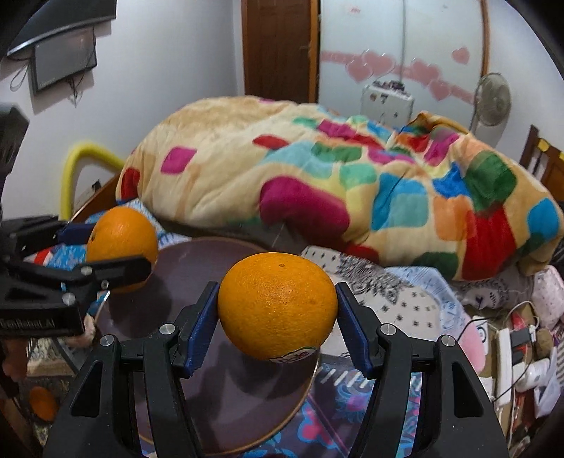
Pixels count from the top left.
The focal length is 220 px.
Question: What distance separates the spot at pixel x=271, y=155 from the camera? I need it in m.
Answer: ~0.407 m.

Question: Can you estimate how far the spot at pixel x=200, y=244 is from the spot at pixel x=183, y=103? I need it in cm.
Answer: ~184.4 cm.

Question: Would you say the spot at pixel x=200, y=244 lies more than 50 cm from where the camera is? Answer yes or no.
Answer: No.

